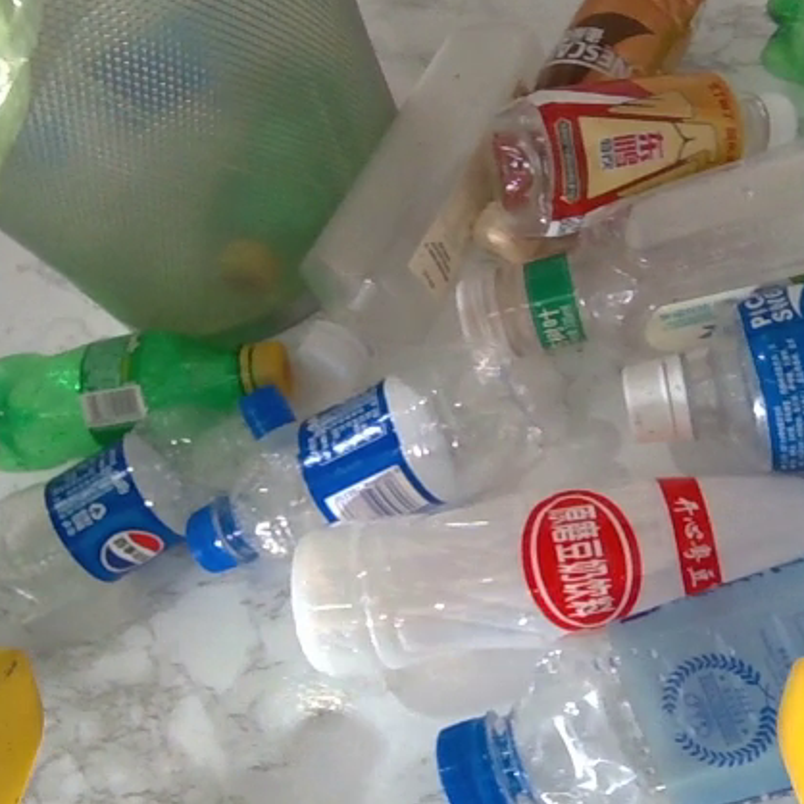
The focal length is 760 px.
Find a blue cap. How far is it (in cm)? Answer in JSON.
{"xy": [266, 410], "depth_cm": 34.9}
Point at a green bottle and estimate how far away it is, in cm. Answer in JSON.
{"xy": [49, 410], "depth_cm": 37.3}
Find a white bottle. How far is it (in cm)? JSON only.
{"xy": [510, 570], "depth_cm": 24.5}
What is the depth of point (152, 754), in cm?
31.9
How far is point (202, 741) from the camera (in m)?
0.314
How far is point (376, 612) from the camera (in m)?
0.251
